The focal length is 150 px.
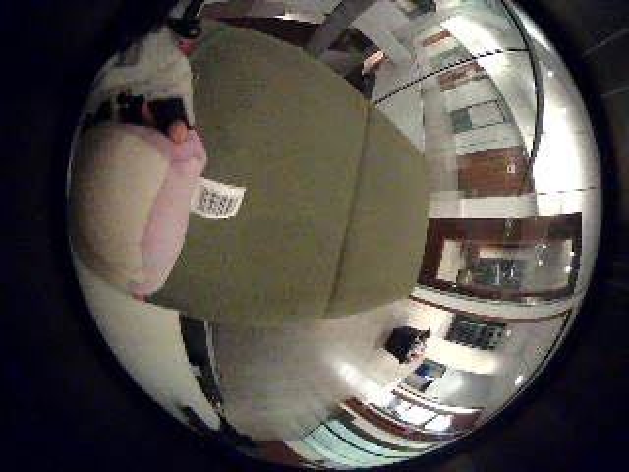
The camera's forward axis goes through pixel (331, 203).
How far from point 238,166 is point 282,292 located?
269 millimetres

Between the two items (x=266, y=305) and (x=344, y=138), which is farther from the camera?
(x=344, y=138)

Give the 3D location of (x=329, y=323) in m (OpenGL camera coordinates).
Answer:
(-0.027, -0.855, -0.832)

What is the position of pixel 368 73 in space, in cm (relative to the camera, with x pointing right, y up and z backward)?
(126.4, 451.5, -412.4)

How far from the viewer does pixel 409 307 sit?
1459 mm

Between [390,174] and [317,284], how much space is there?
42.2cm

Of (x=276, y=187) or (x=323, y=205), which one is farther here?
(x=323, y=205)

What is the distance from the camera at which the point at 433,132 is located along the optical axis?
2.04 meters

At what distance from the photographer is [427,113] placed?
2.32m

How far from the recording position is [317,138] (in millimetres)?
338

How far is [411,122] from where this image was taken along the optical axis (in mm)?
2302

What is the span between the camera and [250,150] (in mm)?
251

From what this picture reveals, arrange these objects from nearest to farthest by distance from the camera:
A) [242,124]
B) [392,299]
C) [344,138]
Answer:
[242,124]
[344,138]
[392,299]

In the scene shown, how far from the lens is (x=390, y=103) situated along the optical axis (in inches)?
115.12

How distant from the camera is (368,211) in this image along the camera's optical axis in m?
0.43

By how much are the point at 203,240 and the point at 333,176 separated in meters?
0.31

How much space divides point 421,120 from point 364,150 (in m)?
2.53

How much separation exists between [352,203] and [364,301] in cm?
32.7

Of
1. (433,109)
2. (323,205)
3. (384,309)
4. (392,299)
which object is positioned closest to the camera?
(323,205)

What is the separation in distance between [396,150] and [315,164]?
37.3 cm

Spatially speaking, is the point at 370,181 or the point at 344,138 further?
the point at 370,181

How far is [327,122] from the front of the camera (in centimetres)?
35.8

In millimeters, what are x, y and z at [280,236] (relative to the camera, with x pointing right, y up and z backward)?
(-106, -73, -280)
